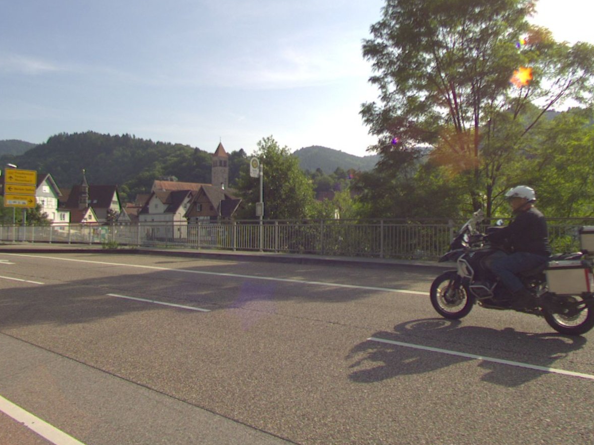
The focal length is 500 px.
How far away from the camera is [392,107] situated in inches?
722

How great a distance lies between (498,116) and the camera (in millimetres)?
17749

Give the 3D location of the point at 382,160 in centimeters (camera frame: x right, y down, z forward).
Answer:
(357, -255, 2105)

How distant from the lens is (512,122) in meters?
21.1

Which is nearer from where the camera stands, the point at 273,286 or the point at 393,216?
the point at 273,286

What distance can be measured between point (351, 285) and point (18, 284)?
25.1 feet

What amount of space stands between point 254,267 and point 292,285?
4.39 metres

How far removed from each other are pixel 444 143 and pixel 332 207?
9.74m

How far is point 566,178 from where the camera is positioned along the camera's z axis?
631 inches

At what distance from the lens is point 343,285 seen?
10.4 metres

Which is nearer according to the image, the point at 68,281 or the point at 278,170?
the point at 68,281

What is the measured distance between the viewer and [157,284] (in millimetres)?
11133

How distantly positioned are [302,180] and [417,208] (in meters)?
11.2

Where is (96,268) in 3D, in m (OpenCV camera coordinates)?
(-6.08, 1.35, 15.31)

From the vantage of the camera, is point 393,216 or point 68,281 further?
point 393,216

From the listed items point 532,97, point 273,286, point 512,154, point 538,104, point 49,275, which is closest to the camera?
point 273,286

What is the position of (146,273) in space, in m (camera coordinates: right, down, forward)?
(-4.09, 1.34, 13.77)

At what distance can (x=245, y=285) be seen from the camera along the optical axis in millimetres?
10625

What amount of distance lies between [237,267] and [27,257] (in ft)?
35.1

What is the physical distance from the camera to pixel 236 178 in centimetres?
2744

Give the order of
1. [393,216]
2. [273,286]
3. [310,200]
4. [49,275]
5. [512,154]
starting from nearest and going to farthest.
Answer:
[273,286], [49,275], [512,154], [393,216], [310,200]

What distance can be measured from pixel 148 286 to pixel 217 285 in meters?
1.52

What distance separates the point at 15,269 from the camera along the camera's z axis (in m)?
15.5
